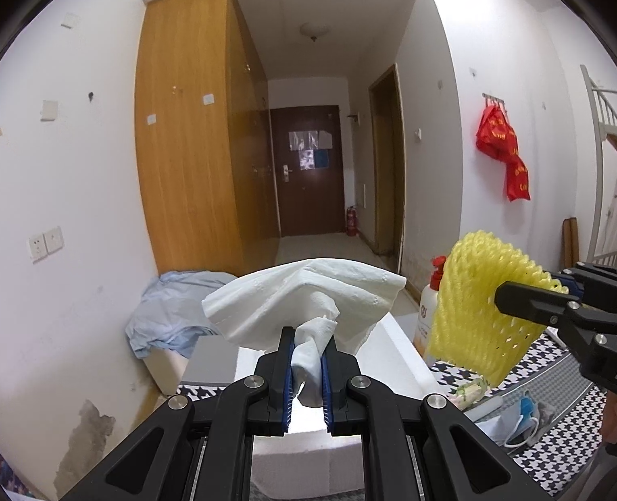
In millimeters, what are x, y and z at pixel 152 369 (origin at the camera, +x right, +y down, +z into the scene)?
(-804, 593, 979)

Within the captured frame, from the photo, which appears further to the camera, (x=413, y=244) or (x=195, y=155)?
(x=413, y=244)

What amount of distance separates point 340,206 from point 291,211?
0.773m

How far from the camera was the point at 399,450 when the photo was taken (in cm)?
4.5

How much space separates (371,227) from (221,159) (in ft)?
7.431

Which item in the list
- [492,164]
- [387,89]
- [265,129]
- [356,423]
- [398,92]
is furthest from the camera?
[265,129]

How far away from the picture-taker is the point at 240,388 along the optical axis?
0.072 m

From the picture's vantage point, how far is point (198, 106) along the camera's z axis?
1.072 m

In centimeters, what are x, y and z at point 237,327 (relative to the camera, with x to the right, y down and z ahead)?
(-3.6, 3.8, 11.7)

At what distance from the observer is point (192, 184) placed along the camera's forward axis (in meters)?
1.213

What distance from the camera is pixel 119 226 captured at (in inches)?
38.96

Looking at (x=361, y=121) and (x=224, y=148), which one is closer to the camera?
(x=224, y=148)

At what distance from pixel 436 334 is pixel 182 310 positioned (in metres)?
1.173

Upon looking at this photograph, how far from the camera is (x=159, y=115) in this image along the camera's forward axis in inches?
41.76

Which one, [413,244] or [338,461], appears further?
[413,244]

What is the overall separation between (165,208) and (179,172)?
0.750 ft

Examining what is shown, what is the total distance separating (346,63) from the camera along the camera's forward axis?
2639mm

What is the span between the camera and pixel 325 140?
3503 millimetres

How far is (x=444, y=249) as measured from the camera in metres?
1.468

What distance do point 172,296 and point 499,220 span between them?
1.998 metres

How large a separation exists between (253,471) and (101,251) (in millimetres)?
1157

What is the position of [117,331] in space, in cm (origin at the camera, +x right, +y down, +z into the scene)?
(-91.1, 36.4, 88.1)

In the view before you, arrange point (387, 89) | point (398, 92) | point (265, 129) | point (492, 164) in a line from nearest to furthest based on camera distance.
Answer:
point (492, 164) → point (398, 92) → point (387, 89) → point (265, 129)
